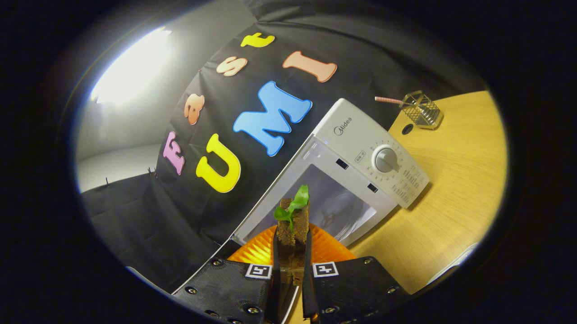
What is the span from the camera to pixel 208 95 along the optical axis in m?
0.717

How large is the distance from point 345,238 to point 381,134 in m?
0.260

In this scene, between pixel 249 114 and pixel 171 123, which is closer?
pixel 249 114

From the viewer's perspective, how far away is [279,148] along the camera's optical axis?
2.240ft

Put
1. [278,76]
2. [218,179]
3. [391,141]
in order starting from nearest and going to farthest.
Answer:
1. [391,141]
2. [278,76]
3. [218,179]

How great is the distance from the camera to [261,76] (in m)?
0.632

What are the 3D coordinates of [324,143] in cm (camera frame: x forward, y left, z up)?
(20.4, -4.6, 3.9)

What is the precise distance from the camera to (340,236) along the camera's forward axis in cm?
29.5

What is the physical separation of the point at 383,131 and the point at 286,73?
2.182 feet

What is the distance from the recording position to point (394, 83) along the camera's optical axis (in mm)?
446

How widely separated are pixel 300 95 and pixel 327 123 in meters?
0.523

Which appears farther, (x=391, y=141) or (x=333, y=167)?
(x=333, y=167)

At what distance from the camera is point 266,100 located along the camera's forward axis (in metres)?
0.651

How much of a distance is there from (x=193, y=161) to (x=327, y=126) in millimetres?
932

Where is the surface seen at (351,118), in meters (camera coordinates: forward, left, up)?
(0.186, -0.084, 0.080)

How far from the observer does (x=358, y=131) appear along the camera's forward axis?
189mm

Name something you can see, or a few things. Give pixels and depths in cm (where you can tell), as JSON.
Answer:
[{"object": "wooden table", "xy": [455, 189]}, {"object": "microwave", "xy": [361, 157], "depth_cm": 19.9}, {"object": "small wire basket", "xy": [423, 110]}, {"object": "food", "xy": [293, 227]}, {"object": "orange pleated plate", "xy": [257, 252]}]

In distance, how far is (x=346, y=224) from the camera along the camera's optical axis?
30.1cm
